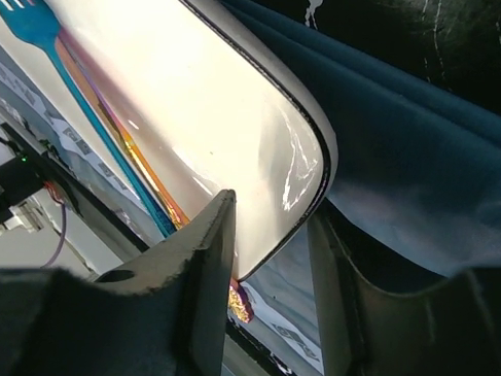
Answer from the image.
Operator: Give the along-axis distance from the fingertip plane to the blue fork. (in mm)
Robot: 101
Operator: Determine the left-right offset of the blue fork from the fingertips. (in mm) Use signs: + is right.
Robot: -123
